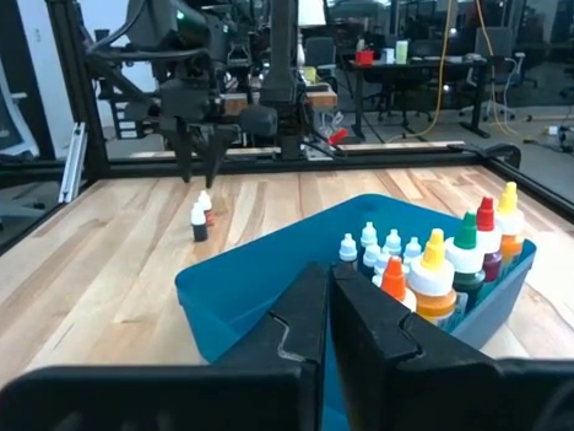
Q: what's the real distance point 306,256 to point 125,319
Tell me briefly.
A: Going straight from point 306,256 to point 125,319 covers 6.9 inches.
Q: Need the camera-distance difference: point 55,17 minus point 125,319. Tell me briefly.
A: Along the optical axis, point 55,17 is offset behind point 125,319 by 12.0 inches.
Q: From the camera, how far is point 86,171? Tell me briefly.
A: Along the camera's viewing axis, point 86,171 is 30.3 inches out.
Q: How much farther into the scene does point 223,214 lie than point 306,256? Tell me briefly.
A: Depth-wise, point 223,214 exceeds point 306,256 by 8.2 inches.
